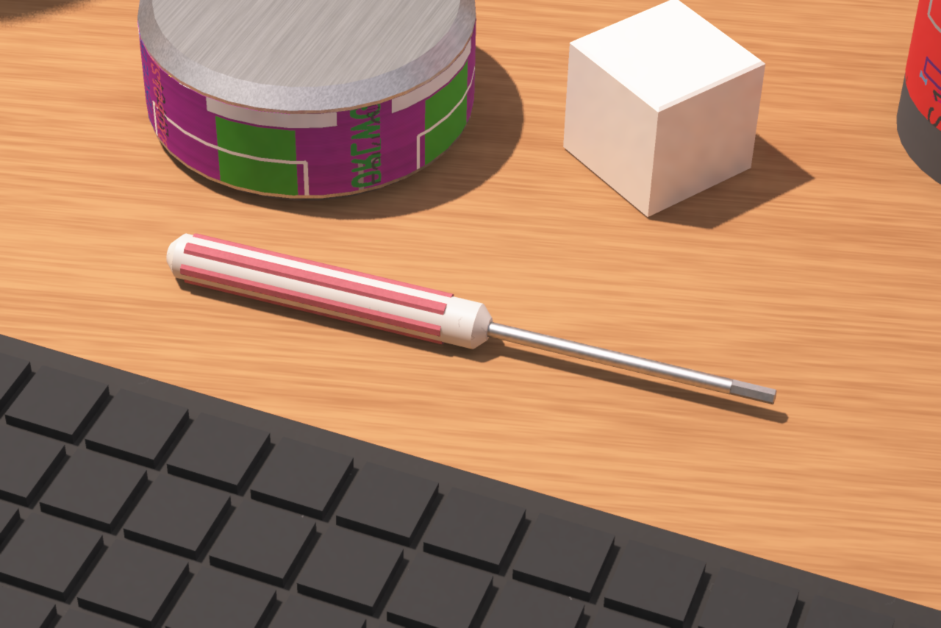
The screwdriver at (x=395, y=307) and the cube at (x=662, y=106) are 3 inches apart.
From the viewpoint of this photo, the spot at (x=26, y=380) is 18 inches away.
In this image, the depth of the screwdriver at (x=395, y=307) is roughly 19 inches.
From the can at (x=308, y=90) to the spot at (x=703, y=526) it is 6 inches.
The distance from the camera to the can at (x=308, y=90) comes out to 20 inches.
